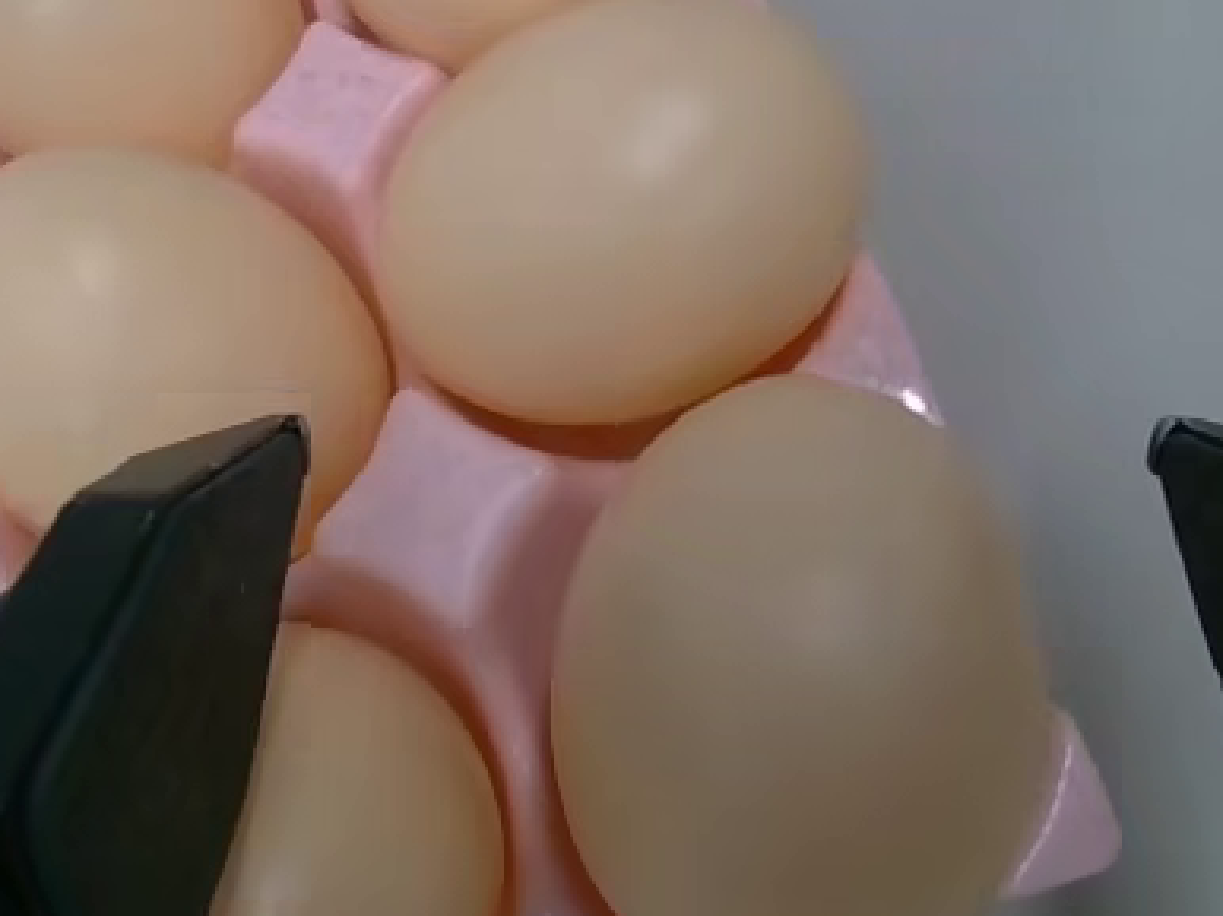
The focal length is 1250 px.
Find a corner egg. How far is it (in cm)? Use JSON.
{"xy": [800, 689], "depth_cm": 8.4}
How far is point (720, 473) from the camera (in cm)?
9.3
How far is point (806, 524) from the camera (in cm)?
8.8
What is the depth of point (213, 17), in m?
0.128
